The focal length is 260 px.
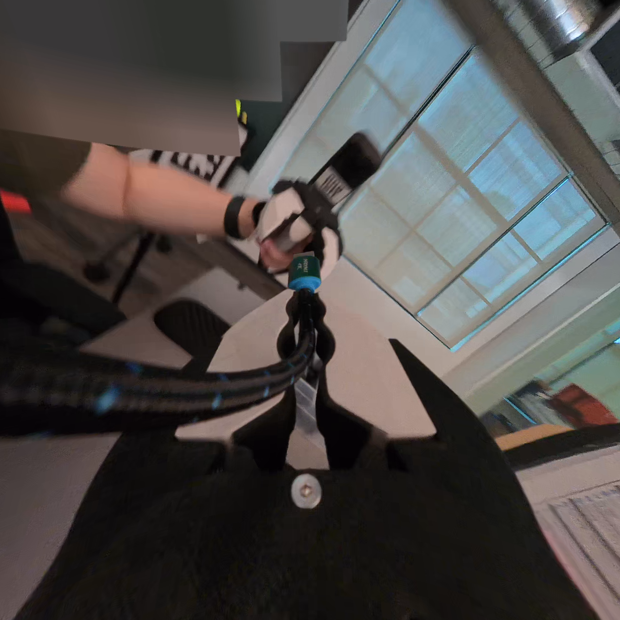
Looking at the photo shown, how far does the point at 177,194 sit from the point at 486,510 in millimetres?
453

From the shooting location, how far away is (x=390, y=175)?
269.1 centimetres

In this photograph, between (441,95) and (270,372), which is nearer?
(270,372)

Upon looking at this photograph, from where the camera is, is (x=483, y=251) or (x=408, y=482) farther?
(x=483, y=251)

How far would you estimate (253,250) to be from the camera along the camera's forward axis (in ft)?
9.767

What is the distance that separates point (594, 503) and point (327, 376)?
1.671ft

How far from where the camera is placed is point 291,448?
17.94 inches

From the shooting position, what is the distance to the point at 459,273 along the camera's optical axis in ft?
9.983

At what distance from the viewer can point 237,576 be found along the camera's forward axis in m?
0.040

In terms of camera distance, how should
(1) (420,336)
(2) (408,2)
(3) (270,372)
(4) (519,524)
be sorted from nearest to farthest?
(4) (519,524), (3) (270,372), (2) (408,2), (1) (420,336)

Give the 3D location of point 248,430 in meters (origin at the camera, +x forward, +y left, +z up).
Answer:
(0.066, 0.016, -0.030)

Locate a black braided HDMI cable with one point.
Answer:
(168,389)

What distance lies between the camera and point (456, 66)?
7.584 ft

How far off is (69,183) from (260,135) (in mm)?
1144

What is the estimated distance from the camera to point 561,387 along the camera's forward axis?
138.80 inches

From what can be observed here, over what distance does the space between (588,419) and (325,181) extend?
4354 millimetres

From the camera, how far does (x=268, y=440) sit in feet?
0.234

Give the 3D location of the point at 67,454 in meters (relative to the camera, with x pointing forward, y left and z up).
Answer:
(0.262, 0.245, -0.145)
